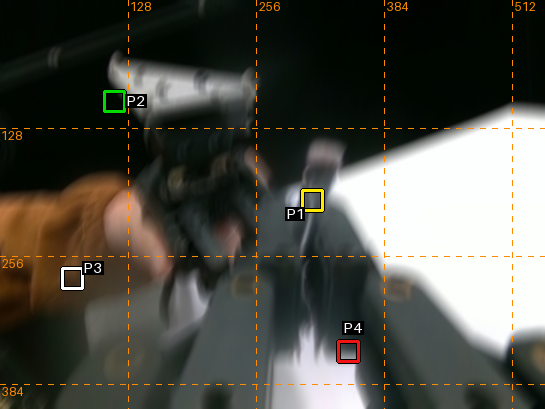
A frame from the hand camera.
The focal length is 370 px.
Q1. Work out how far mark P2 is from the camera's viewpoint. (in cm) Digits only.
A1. 107.1

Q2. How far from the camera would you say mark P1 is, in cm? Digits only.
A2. 7.9

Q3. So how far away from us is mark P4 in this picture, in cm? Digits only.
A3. 8.4

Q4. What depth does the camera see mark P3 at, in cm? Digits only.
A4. 30.4

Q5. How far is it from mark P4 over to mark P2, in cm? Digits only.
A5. 114.8

